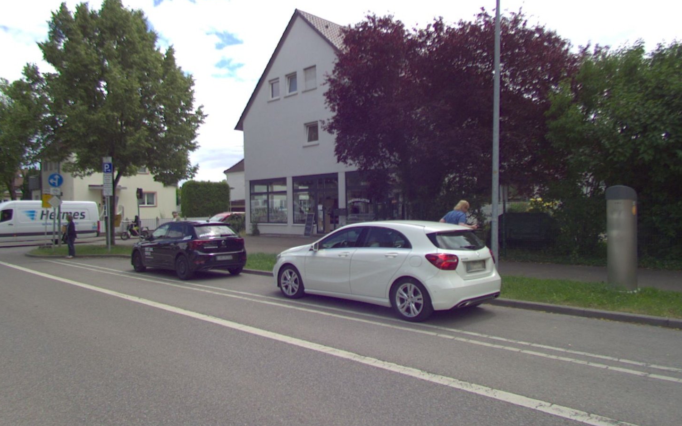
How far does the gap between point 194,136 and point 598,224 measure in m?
17.7

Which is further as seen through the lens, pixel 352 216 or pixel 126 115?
pixel 126 115

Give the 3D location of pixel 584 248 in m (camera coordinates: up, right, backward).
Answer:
(-0.86, 6.02, -12.26)

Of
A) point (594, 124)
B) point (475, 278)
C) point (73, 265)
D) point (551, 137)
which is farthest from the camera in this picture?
point (73, 265)

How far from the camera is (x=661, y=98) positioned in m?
10.5

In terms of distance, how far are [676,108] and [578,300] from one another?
17.8ft

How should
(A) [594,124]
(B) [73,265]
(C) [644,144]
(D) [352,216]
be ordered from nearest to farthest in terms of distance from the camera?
(C) [644,144]
(A) [594,124]
(B) [73,265]
(D) [352,216]

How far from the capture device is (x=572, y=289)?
340 inches

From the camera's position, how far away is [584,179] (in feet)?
43.4

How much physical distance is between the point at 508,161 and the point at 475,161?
8.36ft

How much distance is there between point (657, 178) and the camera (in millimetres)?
11186

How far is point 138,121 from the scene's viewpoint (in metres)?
20.6

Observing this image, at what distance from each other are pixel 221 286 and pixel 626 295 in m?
7.65

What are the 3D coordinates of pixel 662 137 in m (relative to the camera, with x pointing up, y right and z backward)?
(1.49, 6.45, -10.01)

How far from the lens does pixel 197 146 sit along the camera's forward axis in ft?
75.9

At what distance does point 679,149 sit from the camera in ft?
33.4

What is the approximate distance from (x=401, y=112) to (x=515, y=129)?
2998 millimetres

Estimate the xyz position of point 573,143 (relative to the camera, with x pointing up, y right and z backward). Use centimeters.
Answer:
(158, 543, -1152)

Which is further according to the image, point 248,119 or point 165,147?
point 248,119

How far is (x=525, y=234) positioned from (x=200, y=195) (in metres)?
34.0

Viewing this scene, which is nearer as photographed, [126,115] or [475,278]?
[475,278]

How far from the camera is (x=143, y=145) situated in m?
19.1

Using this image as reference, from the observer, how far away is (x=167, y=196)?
136 ft
